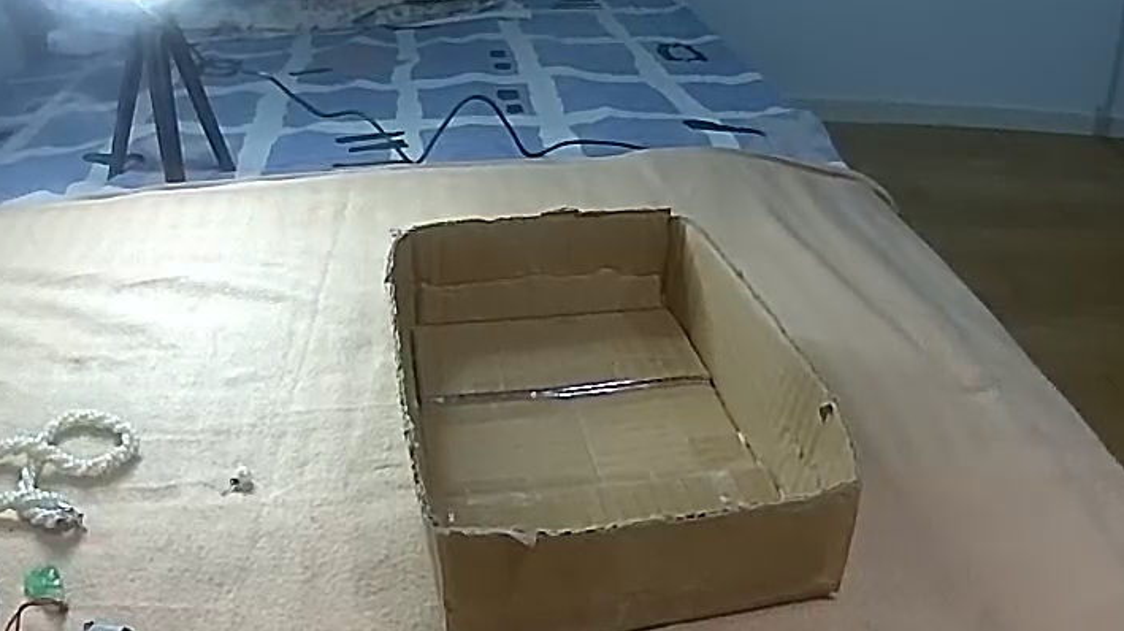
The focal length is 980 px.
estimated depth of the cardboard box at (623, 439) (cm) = 47.8
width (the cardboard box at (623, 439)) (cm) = 19.3
